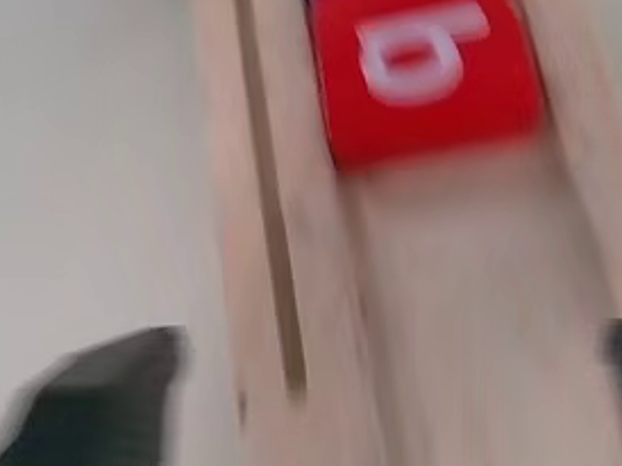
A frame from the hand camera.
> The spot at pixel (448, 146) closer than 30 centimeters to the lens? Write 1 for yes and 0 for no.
1
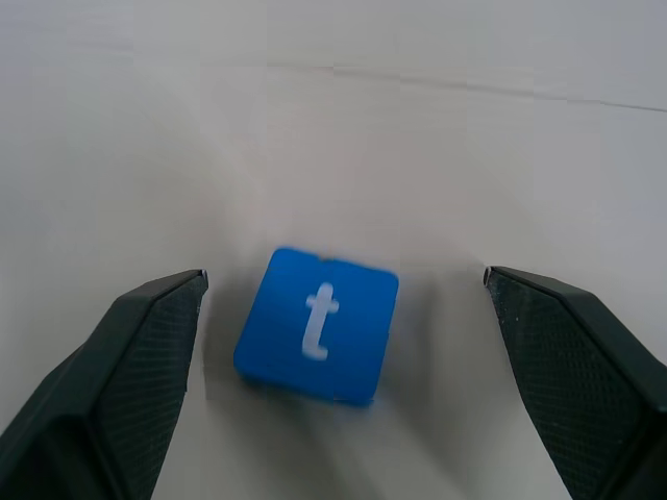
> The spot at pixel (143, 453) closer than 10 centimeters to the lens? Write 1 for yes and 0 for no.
1
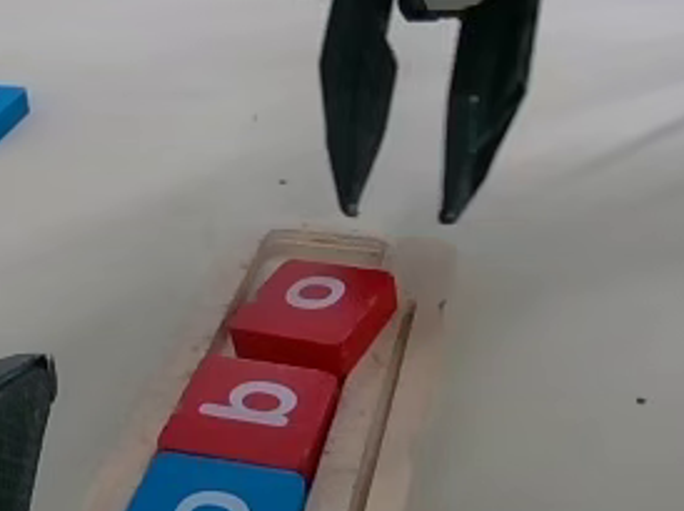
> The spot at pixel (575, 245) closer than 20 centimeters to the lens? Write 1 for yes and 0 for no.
0
